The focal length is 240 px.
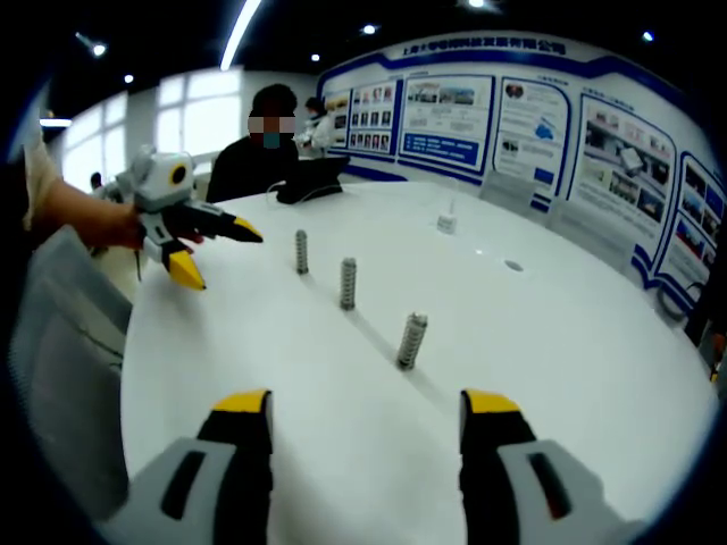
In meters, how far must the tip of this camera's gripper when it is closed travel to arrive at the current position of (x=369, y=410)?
0.047

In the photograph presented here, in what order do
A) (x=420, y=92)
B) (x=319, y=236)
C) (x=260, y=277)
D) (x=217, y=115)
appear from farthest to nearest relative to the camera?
1. (x=217, y=115)
2. (x=420, y=92)
3. (x=319, y=236)
4. (x=260, y=277)

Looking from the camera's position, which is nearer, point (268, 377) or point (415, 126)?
point (268, 377)

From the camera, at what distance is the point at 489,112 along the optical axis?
1.590 metres

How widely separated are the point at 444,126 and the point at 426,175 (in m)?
0.625

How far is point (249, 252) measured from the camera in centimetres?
34.8

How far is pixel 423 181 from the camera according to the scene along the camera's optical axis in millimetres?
2546

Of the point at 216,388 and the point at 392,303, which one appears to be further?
the point at 392,303

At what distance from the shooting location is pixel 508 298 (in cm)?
29.9

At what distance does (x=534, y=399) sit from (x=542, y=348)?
0.264ft

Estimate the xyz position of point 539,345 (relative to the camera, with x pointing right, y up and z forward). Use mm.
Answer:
(200, -76, 220)

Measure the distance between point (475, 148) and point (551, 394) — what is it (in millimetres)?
2356

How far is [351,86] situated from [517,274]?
4.026 meters

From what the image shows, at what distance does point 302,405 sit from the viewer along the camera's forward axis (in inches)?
6.12

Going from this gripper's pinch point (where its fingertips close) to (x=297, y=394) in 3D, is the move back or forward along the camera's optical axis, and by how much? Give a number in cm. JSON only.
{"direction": "forward", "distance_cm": 3.7}

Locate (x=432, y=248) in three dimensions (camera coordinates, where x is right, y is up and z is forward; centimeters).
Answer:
(11.6, 5.9, 41.5)

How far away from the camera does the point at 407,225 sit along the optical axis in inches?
20.00

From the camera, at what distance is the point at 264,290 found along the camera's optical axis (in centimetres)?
27.0

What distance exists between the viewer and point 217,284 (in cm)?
26.8

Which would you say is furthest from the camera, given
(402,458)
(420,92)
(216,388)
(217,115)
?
(217,115)

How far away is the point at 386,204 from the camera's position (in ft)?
2.099

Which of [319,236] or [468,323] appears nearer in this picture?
[468,323]

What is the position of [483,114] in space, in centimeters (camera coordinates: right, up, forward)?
(108.4, 155.9, 163.8)

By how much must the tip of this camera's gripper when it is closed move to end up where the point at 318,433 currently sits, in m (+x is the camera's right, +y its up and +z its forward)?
(-0.037, -0.043, 0.013)

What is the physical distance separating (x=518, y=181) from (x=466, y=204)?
1200 millimetres

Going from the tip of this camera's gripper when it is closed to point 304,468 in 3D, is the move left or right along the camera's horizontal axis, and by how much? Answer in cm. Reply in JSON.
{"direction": "left", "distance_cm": 4.4}

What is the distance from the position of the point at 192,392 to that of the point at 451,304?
287mm
